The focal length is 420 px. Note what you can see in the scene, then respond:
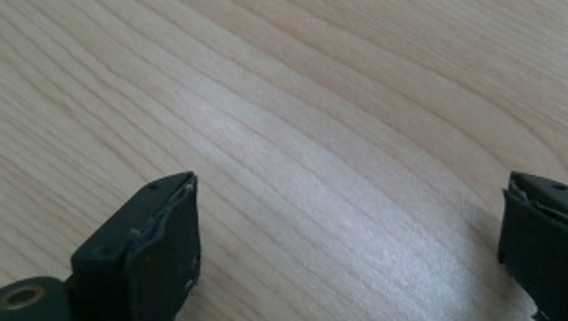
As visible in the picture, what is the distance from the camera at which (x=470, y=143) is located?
11.7 centimetres

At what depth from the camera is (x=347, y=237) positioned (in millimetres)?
110

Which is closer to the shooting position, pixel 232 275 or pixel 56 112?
pixel 232 275

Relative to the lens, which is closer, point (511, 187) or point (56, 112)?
point (511, 187)

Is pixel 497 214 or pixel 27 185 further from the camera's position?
pixel 27 185

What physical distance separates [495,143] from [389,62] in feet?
0.134

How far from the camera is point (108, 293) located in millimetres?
63

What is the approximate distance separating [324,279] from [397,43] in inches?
3.12

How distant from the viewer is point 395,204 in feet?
0.367

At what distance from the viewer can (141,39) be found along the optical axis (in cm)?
14.8

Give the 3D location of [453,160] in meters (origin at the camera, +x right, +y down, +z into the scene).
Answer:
(0.048, 0.000, 0.115)

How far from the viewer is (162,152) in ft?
0.420

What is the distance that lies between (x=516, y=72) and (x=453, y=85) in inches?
0.81

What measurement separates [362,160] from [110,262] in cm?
7.6

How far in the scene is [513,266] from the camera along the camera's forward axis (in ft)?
0.299

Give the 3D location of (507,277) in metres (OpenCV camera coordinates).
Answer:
(0.056, 0.030, 0.100)

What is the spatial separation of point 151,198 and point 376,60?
0.280 feet

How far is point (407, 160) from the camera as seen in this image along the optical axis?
117 mm

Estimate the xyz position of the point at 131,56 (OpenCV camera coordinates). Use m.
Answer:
(-0.051, -0.035, 0.146)

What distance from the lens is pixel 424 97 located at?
12.5 centimetres

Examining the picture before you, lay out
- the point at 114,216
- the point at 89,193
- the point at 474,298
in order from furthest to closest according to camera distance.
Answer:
1. the point at 89,193
2. the point at 474,298
3. the point at 114,216

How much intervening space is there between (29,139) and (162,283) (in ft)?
0.293

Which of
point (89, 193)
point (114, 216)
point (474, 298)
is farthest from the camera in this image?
point (89, 193)
